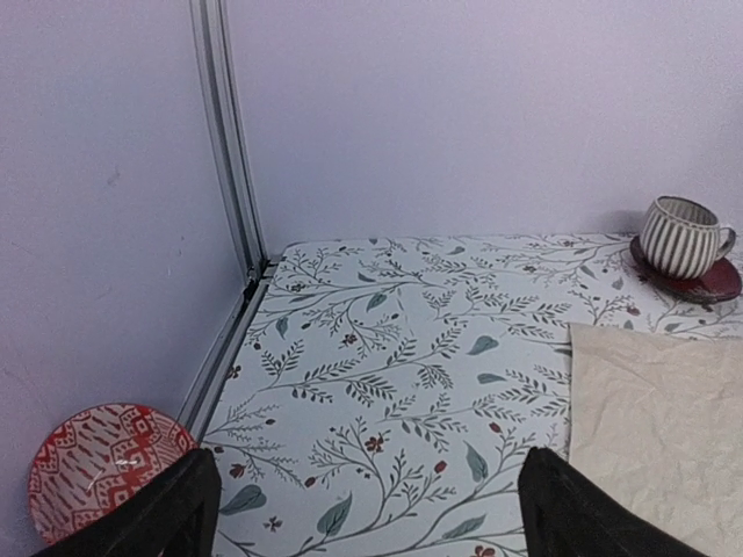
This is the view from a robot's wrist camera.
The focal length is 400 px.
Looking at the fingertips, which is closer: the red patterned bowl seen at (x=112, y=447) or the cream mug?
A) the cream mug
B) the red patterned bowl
B
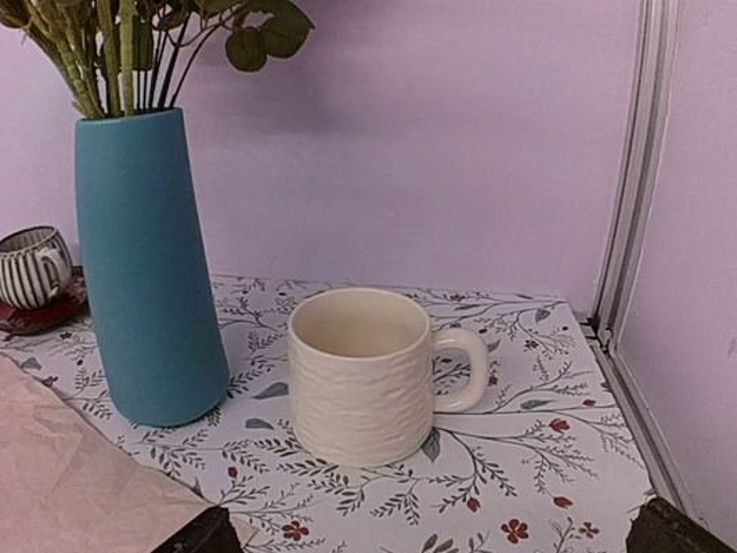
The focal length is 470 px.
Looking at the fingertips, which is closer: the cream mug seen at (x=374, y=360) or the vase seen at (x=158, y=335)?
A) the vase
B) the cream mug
B
